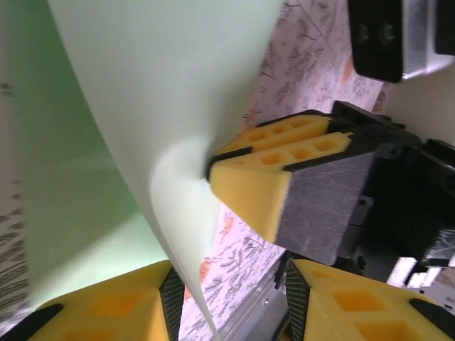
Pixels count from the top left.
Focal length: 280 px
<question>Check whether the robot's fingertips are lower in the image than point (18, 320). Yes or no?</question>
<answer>No.</answer>
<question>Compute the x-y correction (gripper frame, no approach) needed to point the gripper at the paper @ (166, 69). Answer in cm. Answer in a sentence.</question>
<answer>It's 2.2 cm to the left and 6.2 cm up in the gripper's frame.</answer>
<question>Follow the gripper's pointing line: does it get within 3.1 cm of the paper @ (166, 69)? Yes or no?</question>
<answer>No.</answer>
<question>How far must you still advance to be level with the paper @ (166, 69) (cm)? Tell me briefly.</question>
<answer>2.6 cm more.</answer>
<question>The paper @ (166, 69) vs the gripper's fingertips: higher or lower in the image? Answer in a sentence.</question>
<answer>In the image, the paper @ (166, 69) appears higher than the gripper's fingertips.</answer>
